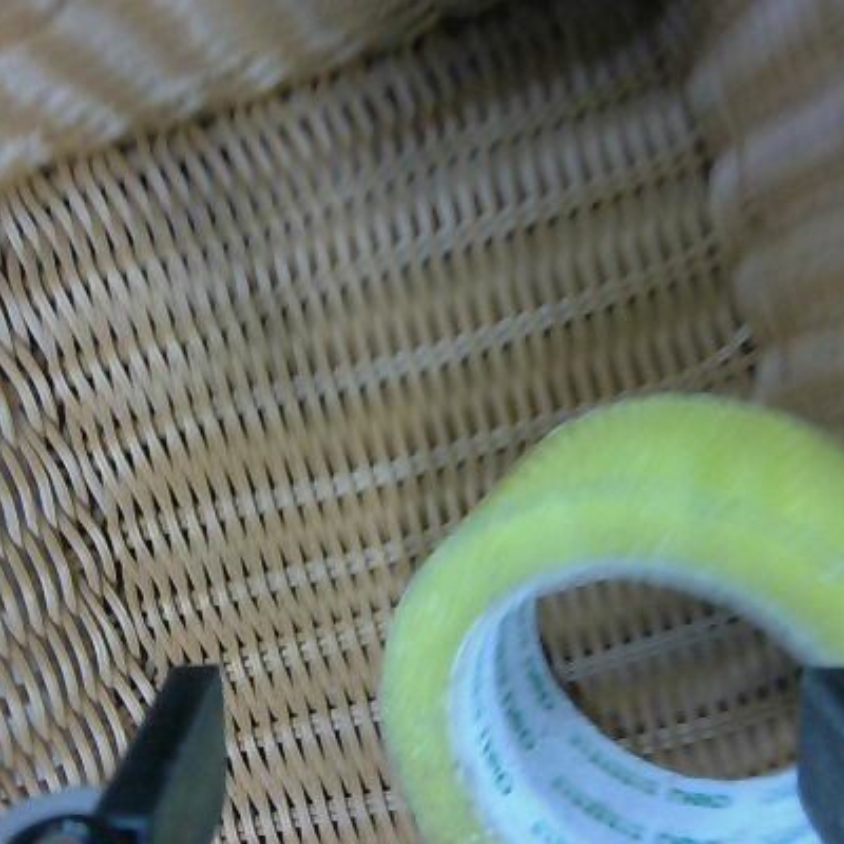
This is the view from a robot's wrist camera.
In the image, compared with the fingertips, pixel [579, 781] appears lower.
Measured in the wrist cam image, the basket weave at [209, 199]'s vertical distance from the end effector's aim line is 8 cm up.
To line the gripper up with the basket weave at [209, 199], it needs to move 7 cm to the left.
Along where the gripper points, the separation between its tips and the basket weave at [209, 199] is 10 cm.
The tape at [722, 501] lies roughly 5 cm from the fingertips.
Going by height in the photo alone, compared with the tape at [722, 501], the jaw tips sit lower.
